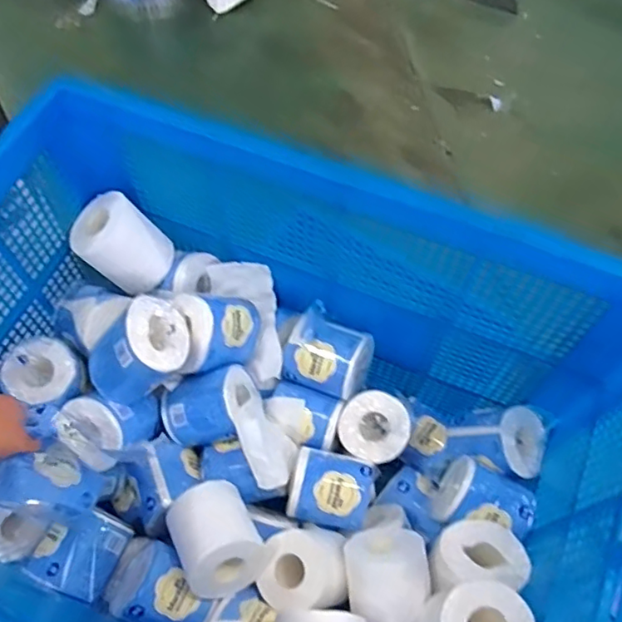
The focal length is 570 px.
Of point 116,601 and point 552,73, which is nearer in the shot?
point 116,601

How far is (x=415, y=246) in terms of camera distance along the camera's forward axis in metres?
0.689

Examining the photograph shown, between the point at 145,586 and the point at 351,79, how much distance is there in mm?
2127

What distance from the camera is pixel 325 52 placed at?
2428mm

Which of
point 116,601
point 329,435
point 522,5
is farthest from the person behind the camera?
point 522,5

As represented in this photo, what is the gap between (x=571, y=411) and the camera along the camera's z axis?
31.33 inches

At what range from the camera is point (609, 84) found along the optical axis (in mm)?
2287

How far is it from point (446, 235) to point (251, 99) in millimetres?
1950

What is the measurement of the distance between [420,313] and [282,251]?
210 mm

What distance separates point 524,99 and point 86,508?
83.08 inches

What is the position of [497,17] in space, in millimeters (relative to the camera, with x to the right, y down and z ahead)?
(746, -1165, 2519)

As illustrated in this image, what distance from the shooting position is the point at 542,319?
694 millimetres

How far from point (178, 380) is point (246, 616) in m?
0.335

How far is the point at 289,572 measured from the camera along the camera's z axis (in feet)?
2.295

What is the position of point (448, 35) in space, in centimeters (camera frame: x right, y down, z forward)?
(53.5, -106.6, 243.9)

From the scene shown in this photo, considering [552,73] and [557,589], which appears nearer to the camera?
[557,589]

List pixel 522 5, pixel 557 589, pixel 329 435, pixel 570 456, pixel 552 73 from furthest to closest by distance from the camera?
pixel 522 5 > pixel 552 73 > pixel 329 435 > pixel 570 456 > pixel 557 589

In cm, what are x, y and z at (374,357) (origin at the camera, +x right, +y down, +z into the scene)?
(9.8, 7.6, 89.5)

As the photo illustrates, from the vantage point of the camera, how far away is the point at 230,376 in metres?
0.784

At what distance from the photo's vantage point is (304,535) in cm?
71.1

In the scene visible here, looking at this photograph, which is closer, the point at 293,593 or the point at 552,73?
the point at 293,593

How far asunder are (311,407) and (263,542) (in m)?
0.222

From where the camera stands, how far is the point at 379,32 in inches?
96.69
